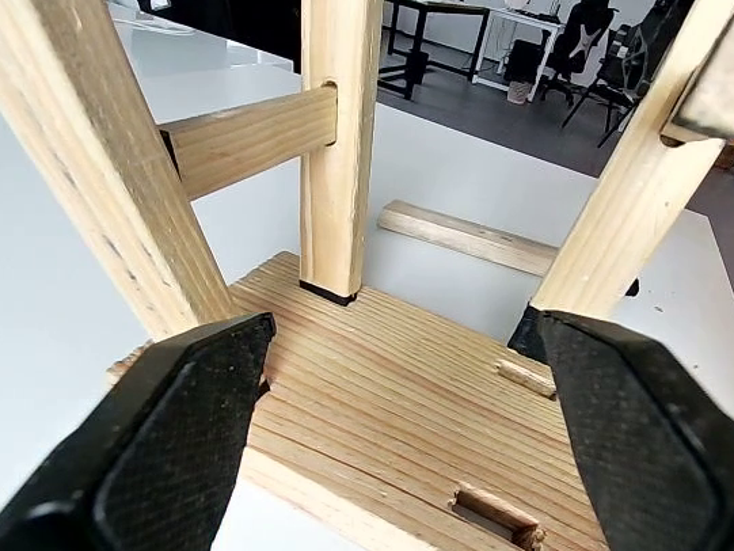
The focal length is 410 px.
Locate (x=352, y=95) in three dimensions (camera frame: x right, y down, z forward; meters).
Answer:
(-0.007, -0.089, 0.211)

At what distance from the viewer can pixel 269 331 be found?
100 millimetres

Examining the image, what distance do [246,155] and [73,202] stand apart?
62 mm

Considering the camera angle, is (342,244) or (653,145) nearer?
(653,145)

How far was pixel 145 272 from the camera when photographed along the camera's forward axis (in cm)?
13.9

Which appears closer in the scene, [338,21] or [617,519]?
[617,519]

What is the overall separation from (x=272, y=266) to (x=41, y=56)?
190 mm

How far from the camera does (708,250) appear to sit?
0.488 metres

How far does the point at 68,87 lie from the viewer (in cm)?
10.4

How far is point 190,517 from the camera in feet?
0.210

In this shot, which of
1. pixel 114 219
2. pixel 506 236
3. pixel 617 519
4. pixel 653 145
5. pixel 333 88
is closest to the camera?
pixel 617 519

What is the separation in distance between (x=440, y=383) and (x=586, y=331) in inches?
6.19

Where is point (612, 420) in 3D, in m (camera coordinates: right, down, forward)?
(0.041, 0.024, 0.065)

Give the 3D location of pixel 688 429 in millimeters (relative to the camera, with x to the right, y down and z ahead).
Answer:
(43, 20, 51)

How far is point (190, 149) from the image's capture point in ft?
0.483

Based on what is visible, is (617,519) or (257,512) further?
(257,512)

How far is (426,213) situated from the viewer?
39.1 centimetres

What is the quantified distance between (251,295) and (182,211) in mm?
125

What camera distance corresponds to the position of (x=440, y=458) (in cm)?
18.9

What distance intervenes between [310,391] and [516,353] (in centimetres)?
13.1

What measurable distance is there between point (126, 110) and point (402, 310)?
0.189 m

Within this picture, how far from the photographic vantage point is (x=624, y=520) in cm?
6.0

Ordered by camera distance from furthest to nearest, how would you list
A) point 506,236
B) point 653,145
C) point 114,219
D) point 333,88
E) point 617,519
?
1. point 506,236
2. point 333,88
3. point 653,145
4. point 114,219
5. point 617,519
